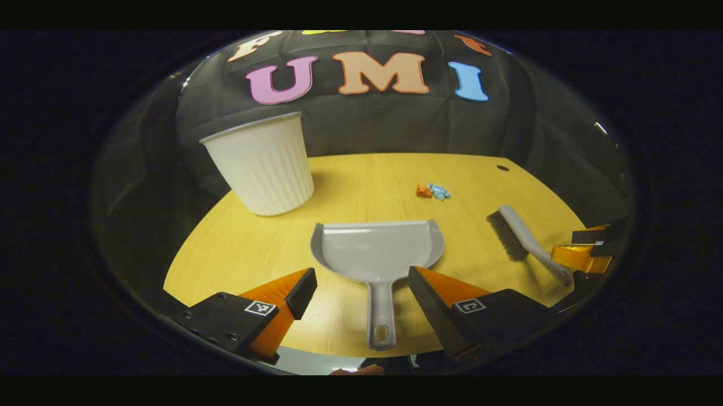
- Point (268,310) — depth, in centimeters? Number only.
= 6.5
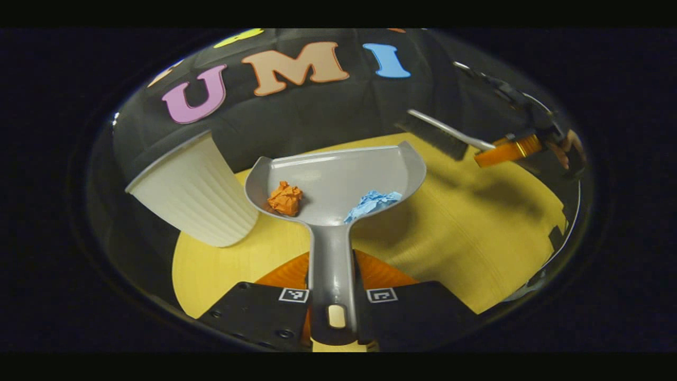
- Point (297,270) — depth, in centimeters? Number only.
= 9.9
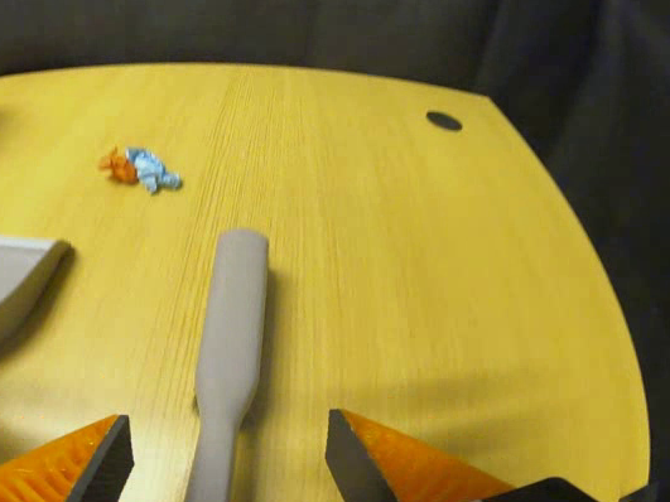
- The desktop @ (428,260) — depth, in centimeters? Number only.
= 33.5
